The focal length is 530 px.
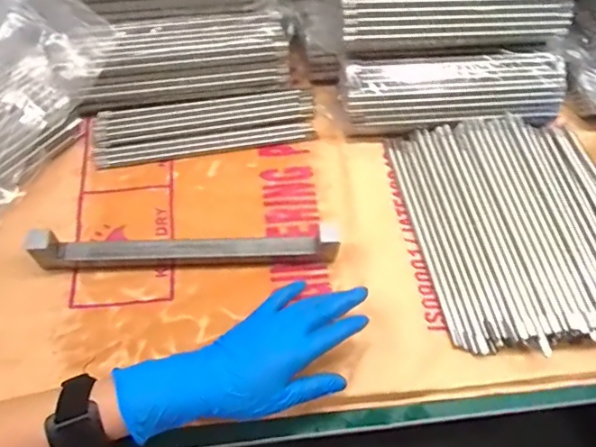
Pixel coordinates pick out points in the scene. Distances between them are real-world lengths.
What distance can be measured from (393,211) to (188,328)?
0.235m

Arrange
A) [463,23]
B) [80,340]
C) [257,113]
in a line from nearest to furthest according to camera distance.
[80,340] < [463,23] < [257,113]

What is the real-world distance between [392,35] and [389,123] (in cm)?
9.1

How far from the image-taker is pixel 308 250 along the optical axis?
20.07 inches

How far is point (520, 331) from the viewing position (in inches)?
18.84

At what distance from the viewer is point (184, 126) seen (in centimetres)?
58.2

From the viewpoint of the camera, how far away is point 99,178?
1.795 ft

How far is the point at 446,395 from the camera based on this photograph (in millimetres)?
463

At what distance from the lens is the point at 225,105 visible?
1.933 ft

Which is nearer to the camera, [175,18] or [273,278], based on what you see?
[273,278]

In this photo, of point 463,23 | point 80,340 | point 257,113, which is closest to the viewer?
point 80,340

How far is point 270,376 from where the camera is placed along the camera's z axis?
399 millimetres

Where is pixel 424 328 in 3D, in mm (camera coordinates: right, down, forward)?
(116, 96, 488)

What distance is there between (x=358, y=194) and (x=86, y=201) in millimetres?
276

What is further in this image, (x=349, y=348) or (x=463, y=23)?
(x=463, y=23)

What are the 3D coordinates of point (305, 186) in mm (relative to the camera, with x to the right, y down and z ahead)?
(8, -39, 561)

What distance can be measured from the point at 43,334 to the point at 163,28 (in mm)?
323

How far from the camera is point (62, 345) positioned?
45.6cm

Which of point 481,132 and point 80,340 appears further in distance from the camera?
point 481,132

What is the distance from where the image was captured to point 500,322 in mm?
486

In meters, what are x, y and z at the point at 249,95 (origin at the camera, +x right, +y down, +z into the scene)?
(-0.054, -0.142, 0.592)

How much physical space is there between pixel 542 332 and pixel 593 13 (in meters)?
0.353

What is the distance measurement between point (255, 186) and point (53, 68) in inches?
8.53
